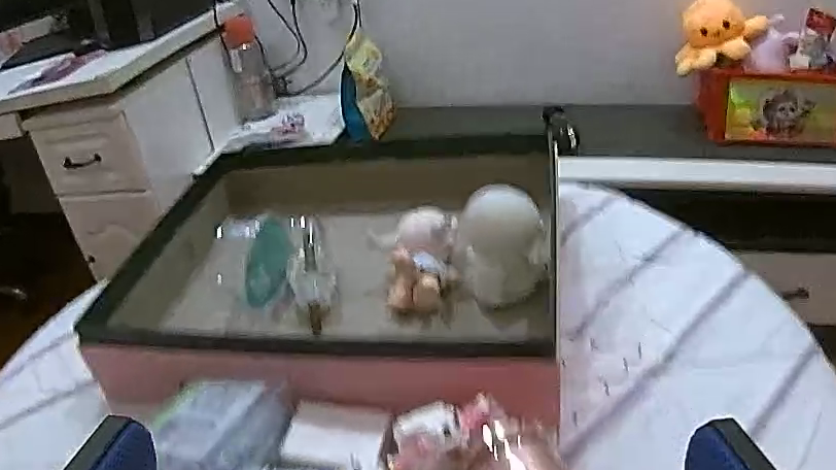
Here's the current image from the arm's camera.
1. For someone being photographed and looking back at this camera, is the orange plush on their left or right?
left
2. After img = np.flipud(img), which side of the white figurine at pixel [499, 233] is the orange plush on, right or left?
right
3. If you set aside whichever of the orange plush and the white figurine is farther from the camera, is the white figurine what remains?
yes
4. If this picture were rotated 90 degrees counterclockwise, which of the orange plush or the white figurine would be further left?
the orange plush
